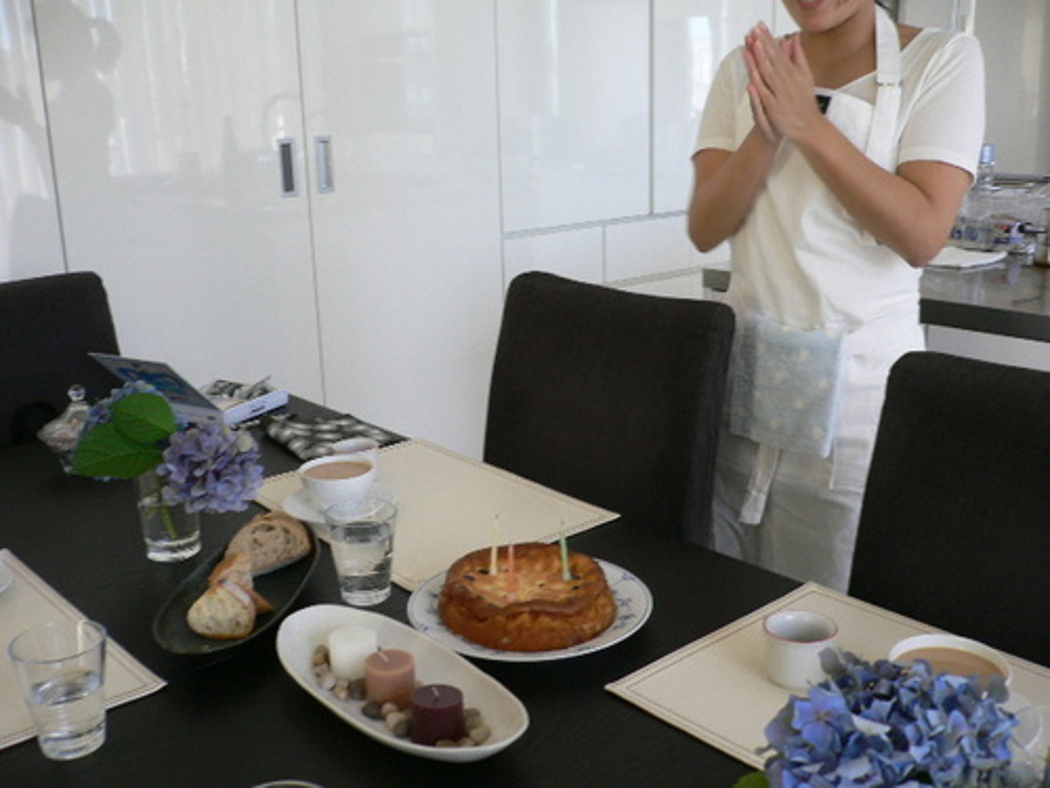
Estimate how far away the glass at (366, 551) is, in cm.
117.2
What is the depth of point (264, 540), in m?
1.210
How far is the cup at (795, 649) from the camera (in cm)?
99.3
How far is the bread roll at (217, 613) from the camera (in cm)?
107.9
